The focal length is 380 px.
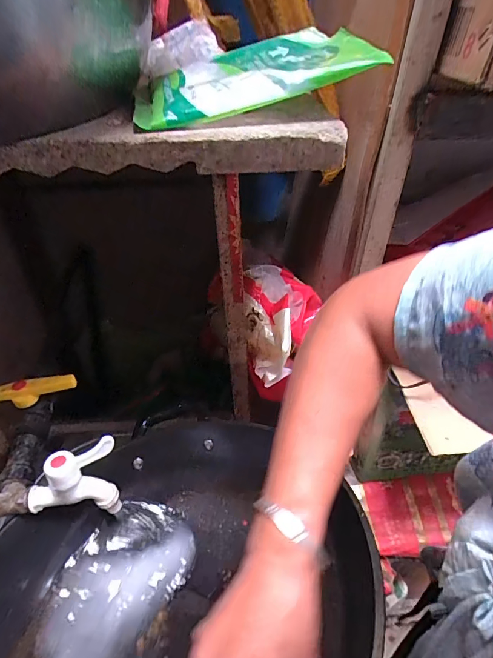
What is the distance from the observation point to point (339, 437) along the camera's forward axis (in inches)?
10.82

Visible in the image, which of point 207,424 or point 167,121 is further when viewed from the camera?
point 207,424

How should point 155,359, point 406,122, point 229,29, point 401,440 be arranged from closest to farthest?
point 406,122 < point 229,29 < point 401,440 < point 155,359

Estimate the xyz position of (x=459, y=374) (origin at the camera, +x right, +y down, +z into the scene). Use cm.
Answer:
(13.8, 2.9, 24.6)

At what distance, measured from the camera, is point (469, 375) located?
242 mm

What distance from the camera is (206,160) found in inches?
10.49

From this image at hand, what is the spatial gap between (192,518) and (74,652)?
0.150 m

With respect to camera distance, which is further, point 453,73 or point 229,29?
point 229,29

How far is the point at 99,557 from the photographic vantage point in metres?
0.405

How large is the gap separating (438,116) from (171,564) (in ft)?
1.710

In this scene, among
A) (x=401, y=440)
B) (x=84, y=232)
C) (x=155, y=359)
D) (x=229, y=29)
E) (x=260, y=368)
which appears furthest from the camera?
(x=155, y=359)

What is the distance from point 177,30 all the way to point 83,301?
0.643 m

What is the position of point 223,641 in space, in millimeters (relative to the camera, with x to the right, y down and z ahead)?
(-14, 193, 234)

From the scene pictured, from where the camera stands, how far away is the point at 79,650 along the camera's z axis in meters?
0.339

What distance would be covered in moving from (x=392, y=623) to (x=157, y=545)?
0.931 m

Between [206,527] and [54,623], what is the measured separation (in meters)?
0.160

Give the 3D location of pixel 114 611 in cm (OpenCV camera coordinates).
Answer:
(-12.8, 27.4, 36.8)

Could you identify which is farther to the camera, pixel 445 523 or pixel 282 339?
pixel 445 523

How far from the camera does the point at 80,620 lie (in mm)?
360

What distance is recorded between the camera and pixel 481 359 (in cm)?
23.1

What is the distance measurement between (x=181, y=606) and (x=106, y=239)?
2.265ft

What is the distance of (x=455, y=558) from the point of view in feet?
0.754

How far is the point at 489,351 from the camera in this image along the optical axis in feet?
0.738
